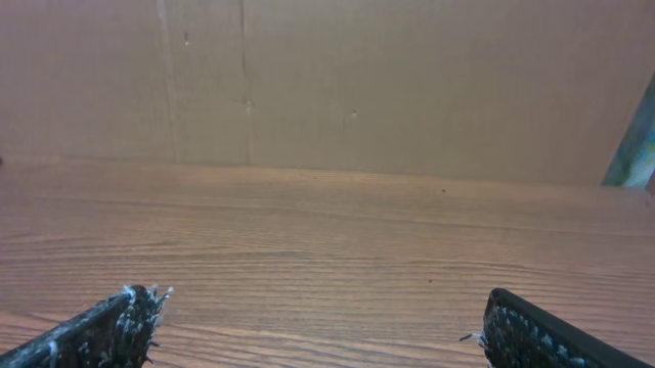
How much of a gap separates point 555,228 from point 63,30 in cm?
85.0

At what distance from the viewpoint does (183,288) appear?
1.143 feet

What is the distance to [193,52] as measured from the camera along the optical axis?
56.6 centimetres

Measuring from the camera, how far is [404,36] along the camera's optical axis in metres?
0.537

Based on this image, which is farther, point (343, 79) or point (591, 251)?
point (343, 79)

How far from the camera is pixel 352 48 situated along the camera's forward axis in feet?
1.803

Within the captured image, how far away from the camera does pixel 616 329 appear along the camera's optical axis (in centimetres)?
31.5

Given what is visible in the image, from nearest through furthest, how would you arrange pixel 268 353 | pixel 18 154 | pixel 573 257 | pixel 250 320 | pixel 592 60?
pixel 268 353
pixel 250 320
pixel 573 257
pixel 592 60
pixel 18 154

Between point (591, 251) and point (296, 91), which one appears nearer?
point (591, 251)

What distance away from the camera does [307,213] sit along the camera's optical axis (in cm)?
49.4

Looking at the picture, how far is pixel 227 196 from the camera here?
0.534m

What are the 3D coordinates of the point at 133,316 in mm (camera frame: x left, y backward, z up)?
(47, -80, -33)

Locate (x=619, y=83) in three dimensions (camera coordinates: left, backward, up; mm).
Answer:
(-489, -544, 165)

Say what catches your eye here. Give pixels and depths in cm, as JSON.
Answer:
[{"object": "plain brown wall", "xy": [409, 83], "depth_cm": 56.7}]

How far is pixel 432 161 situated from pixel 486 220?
0.167m

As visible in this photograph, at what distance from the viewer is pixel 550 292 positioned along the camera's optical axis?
0.357 m

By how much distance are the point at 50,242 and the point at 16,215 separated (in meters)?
0.112

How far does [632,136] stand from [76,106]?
1012 millimetres
